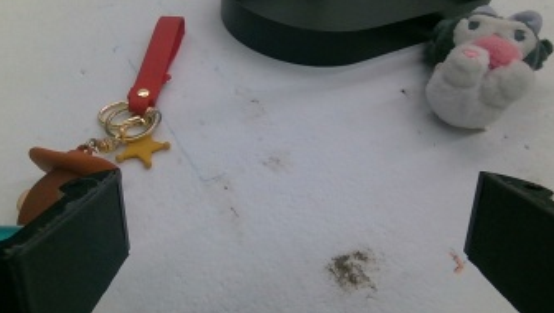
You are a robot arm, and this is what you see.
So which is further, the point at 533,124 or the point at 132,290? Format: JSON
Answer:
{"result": "point at 533,124"}
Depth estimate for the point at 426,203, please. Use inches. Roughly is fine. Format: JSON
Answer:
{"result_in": 8}
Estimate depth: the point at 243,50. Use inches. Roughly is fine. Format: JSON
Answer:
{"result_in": 11}
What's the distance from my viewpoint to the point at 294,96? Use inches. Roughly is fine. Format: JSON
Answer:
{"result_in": 10}
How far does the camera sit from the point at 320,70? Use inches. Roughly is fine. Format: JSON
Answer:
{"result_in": 11}
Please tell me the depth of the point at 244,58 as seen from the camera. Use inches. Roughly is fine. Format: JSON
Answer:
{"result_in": 11}
